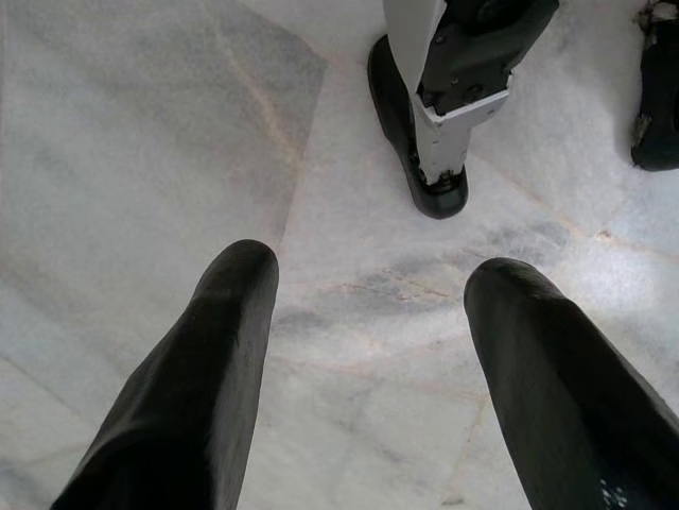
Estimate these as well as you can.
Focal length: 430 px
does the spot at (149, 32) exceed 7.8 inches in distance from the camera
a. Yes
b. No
a. Yes
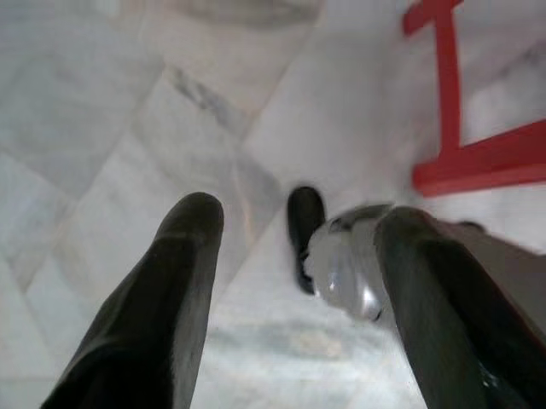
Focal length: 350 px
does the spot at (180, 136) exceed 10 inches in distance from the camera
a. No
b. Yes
b. Yes
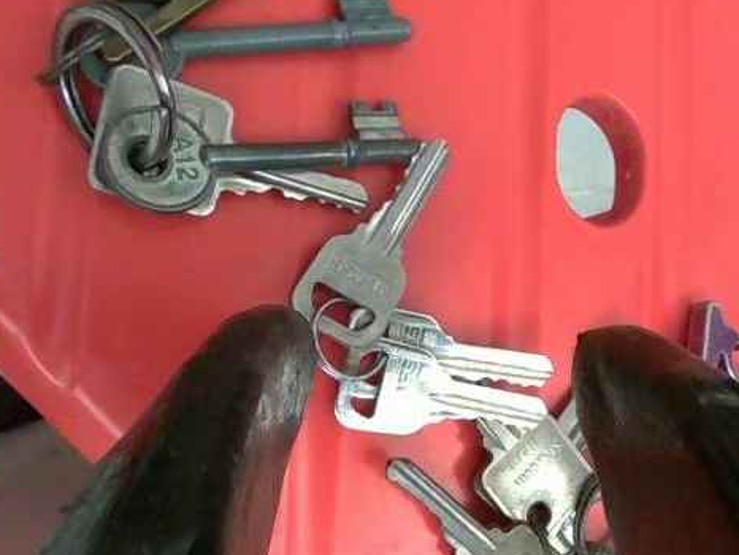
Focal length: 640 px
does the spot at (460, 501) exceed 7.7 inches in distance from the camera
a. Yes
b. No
b. No
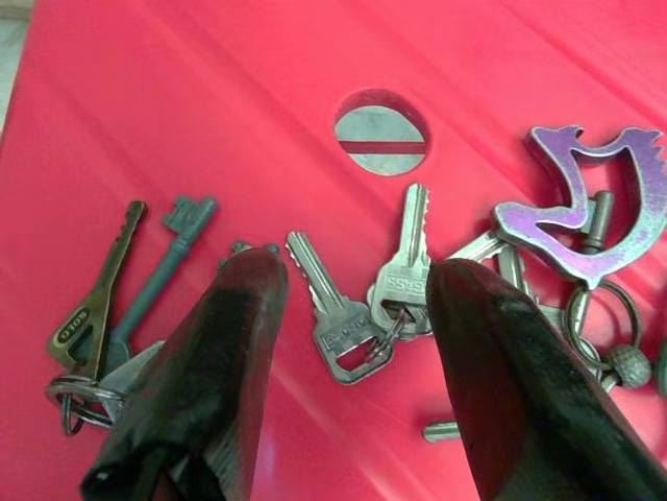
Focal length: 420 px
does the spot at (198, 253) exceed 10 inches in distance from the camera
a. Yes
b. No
b. No
